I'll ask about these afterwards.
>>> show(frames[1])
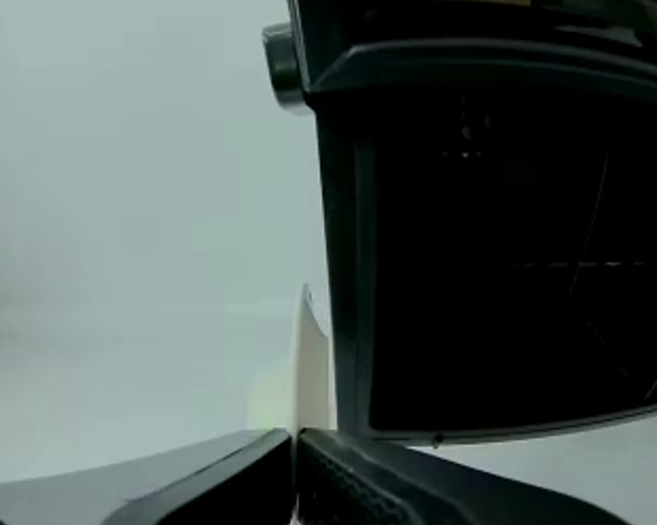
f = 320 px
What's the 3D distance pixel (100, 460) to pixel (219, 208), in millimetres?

680 mm

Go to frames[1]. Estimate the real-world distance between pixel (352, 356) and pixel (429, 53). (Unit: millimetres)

212 mm

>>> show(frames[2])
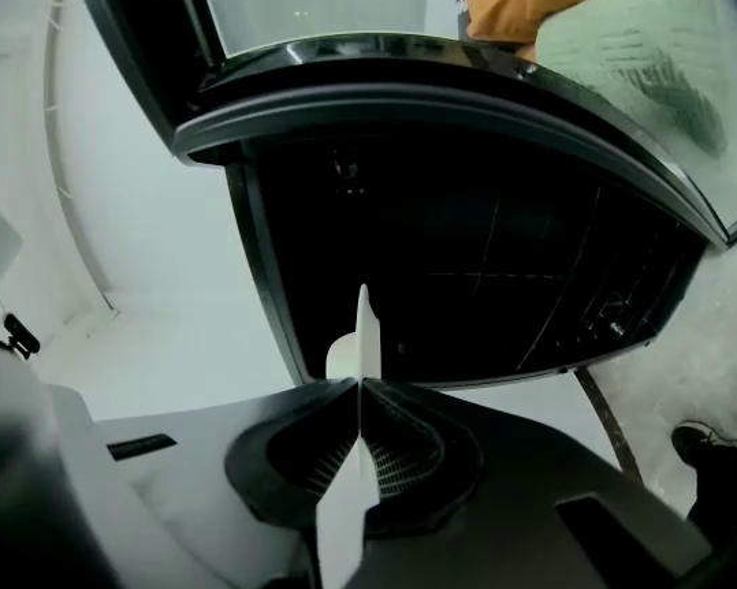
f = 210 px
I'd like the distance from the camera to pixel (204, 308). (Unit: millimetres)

855 mm

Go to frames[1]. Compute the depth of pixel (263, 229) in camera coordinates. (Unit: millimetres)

721 mm

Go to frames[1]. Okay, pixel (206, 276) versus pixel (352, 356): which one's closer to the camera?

pixel (352, 356)

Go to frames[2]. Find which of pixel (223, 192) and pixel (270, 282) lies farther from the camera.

pixel (223, 192)

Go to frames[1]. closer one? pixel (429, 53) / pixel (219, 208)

pixel (429, 53)

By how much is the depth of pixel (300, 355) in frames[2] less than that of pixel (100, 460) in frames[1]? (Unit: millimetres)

304 mm

